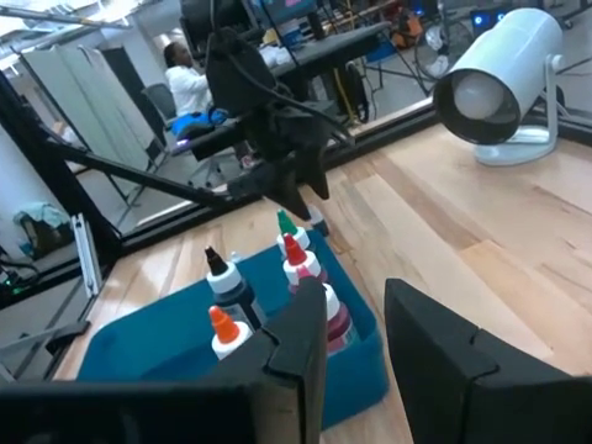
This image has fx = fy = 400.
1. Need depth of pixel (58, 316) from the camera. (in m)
0.643 m.
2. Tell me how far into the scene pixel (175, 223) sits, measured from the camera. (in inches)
30.0 in.
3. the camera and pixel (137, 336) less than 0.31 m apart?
No.
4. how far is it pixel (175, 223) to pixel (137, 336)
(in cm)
36.0 cm.
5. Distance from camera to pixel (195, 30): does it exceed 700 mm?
No.
